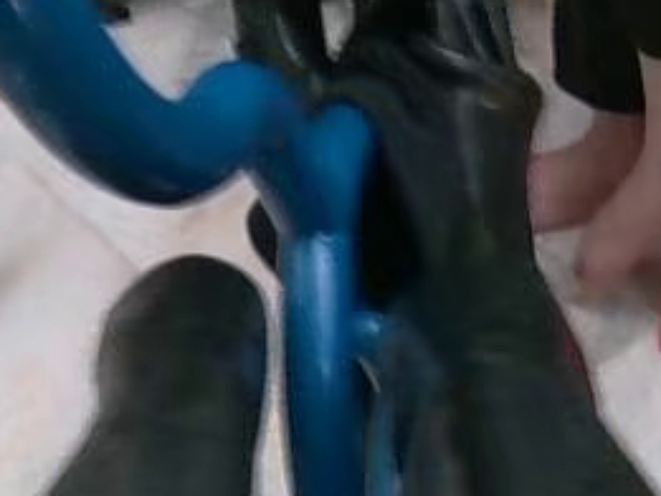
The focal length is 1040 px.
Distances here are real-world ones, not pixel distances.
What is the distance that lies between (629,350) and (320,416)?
0.95 meters

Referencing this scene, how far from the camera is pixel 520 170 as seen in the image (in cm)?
16.1

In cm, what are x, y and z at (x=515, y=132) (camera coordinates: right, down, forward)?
(2.8, -1.8, 16.1)

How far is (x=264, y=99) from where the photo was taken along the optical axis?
0.284 feet

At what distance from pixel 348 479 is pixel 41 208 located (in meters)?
1.09

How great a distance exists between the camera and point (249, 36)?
0.581 feet

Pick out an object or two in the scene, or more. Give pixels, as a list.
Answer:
- blue hanger (315,294)

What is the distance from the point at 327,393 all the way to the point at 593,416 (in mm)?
37

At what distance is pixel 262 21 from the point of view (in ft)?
0.57

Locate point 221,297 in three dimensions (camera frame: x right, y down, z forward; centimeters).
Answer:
(-1.0, 0.5, 9.6)

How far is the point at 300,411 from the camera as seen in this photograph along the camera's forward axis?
0.11 metres

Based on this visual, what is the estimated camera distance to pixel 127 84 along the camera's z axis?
70mm

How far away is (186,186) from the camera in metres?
0.07

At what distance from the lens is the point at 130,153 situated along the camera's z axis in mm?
70

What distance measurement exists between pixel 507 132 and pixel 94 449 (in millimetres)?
101
